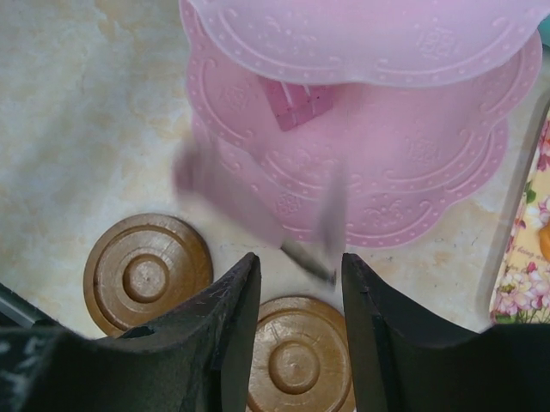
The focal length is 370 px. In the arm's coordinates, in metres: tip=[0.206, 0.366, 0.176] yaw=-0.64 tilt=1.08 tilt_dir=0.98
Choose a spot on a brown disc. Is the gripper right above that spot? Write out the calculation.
Brown disc: pixel (149, 259)
Where the gripper would land: (324, 273)
Offset right in the image ~ -0.148 m
Offset up in the image ~ 0.011 m
Image right, in the arm's axes = (cos(yaw), sin(yaw)) = (cos(-0.64), sin(-0.64)) = (0.802, -0.597)
Image up, in the arm's axes = (-sin(yaw), cos(yaw)) = (0.597, 0.802)
Move = offset right * image right + offset up * image up = -0.148 * (0.802, -0.597) + 0.011 * (0.597, 0.802) = (-0.112, 0.097) m
Goal = tip + move = (0.206, 0.366) + (-0.112, 0.097) = (0.094, 0.463) m
Distance to move = sqrt((-0.112)**2 + 0.097**2) = 0.148 m
Lined up (within 0.02 m)? 0.148 >= 0.02, so no
